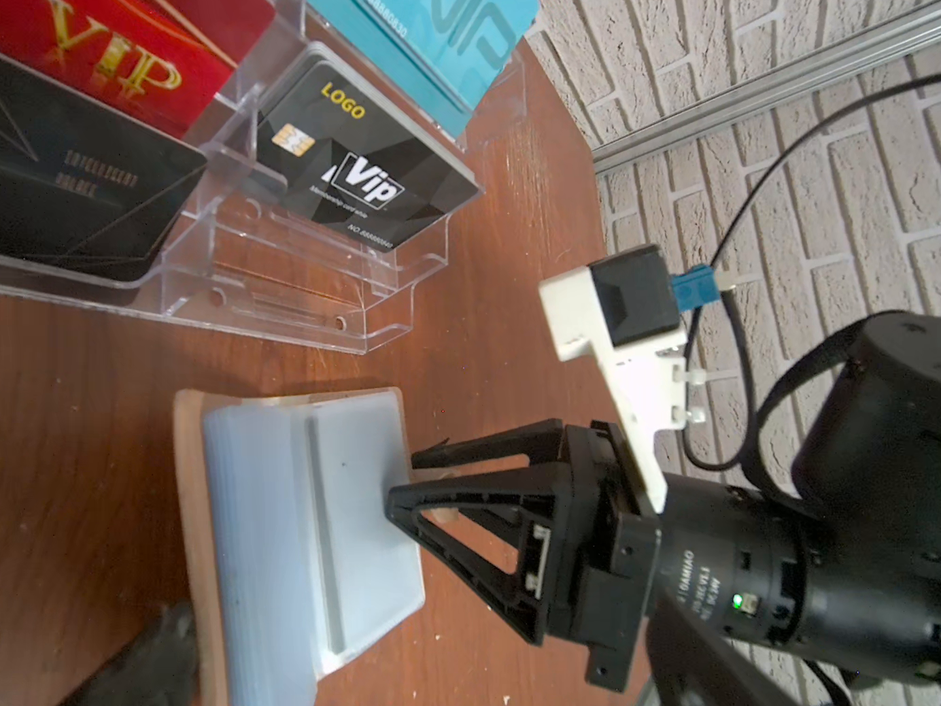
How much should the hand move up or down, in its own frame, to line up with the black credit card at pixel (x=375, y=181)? 2.6 inches up
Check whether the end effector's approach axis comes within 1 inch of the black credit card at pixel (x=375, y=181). No
